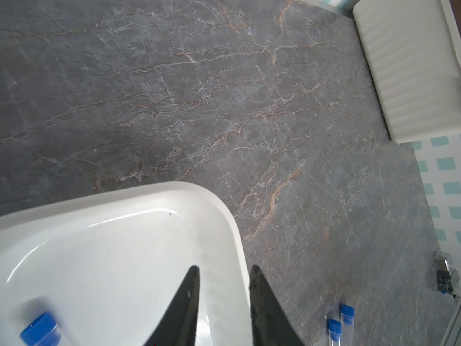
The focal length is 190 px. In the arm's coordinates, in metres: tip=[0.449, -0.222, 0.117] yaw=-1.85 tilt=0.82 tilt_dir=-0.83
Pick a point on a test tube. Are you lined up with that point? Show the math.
Test tube: at (348, 311)
Where the gripper would land if it went straight down: (171, 246)
Gap right in the image ≈ 0.255 m
Gap up in the image ≈ -0.103 m
Image right, in the arm's axes = (cos(yaw), sin(yaw)) = (cos(-1.85), sin(-1.85)) = (-0.276, -0.961)
Image up, in the arm's axes = (-sin(yaw), cos(yaw)) = (0.961, -0.276)
Move = gap right × image right + gap up × image up = 0.255 × (-0.276, -0.961) + (-0.103) × (0.961, -0.276) = (-0.169, -0.217) m
New position = tip + move = (0.449, -0.222) + (-0.169, -0.217) = (0.280, -0.439) m
Distance to move = √((-0.169)² + (-0.217)²) = 0.275 m
Lined up (within 0.02 m)? 0.275 ≥ 0.02, so no
